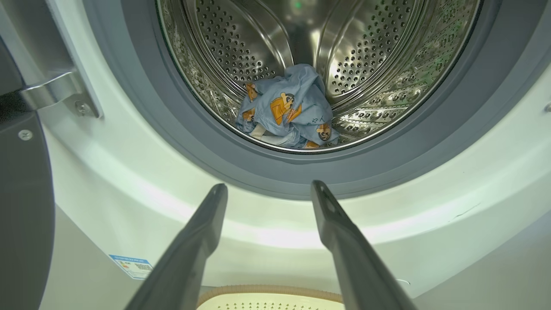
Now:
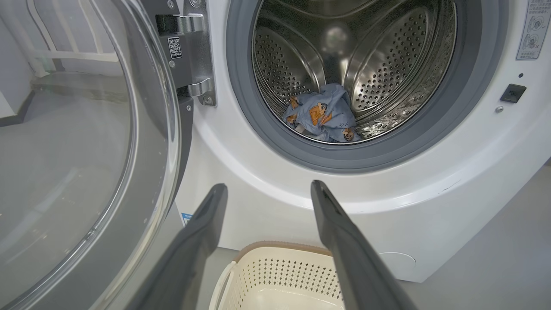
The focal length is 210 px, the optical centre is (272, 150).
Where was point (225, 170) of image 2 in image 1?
[144, 209]
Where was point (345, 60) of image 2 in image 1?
[316, 32]
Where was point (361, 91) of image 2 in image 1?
[338, 71]
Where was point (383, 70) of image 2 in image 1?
[363, 44]
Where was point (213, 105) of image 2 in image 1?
[96, 115]
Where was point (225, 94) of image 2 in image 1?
[110, 95]
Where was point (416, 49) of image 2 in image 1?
[403, 16]
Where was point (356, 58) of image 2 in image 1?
[329, 29]
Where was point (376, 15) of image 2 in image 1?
out of view
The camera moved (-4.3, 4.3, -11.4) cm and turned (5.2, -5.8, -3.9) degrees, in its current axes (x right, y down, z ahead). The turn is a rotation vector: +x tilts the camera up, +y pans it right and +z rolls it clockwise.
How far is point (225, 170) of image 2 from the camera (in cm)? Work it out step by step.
Match in image 1: (144, 209)
Lens distortion: small
With the camera's turn undone = (144, 209) rotated by (-5.2, 5.8, 3.9) degrees = (164, 218)
Shift in x = 164 - 225 = -61 px
Pixels from centre = 164 - 272 = -108 px
Depth = (focal length · move right - pixels from centre · move ahead) / shift = (210 · (-4.3) - (-108) · (-11.4)) / (-61) = (-903 - 1231.2) / (-61) = -2134.2 / (-61) = 35.0 cm
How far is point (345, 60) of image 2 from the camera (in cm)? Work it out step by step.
Match in image 1: (316, 32)
Lens distortion: small
With the camera's turn undone = (316, 32) rotated by (-5.2, 5.8, 3.9) degrees = (343, 57)
Shift in y = 57 - 60 = -3 px, too small to triangulate
Depth ≈ 54.4 cm
